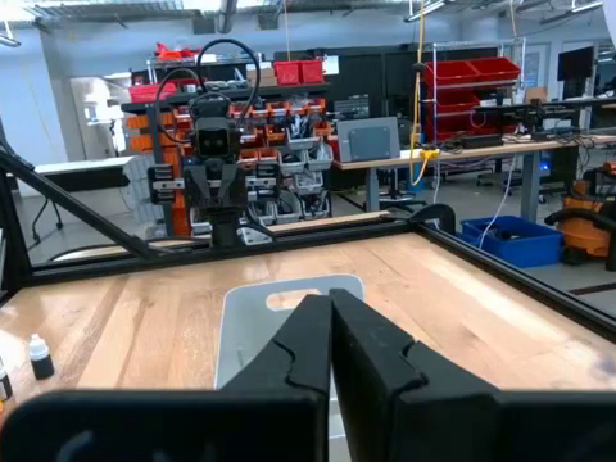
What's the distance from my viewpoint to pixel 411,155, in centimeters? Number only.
236.0

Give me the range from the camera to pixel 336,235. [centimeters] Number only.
79.6

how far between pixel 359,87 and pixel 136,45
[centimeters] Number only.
255.3

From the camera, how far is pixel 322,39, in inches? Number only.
190.1

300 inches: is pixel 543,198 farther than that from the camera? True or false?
False

